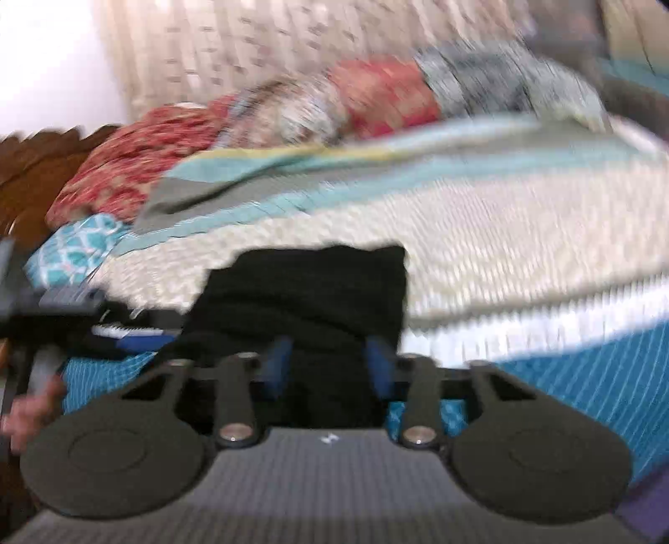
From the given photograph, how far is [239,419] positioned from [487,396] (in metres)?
0.059

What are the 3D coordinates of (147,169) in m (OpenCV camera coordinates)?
(-0.628, -0.344, 0.925)

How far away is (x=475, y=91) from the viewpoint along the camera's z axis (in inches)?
25.61

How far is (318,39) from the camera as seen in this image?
1.111 m

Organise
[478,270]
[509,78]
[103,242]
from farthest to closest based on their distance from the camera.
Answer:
[103,242]
[509,78]
[478,270]

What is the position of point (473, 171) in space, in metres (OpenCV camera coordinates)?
(0.248, -0.164, 0.473)

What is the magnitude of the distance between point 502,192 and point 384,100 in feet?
1.430

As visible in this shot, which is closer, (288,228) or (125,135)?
(288,228)

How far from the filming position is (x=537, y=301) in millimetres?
237

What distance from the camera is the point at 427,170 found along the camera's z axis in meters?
0.530

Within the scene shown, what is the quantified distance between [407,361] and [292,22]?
1.477 m

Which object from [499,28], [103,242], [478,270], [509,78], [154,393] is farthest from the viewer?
[499,28]

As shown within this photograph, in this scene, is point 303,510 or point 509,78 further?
point 509,78

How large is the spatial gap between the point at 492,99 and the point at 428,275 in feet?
2.112

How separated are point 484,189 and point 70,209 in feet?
3.919

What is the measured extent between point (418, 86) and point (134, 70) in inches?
57.72

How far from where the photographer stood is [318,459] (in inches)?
1.95

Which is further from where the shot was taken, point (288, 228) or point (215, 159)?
point (215, 159)

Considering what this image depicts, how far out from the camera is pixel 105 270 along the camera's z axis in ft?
2.245

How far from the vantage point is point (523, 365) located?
197mm

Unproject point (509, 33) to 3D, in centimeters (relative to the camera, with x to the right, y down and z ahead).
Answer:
(82.8, -107.1, 93.4)

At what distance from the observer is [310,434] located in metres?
0.057

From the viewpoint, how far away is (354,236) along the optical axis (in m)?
0.437
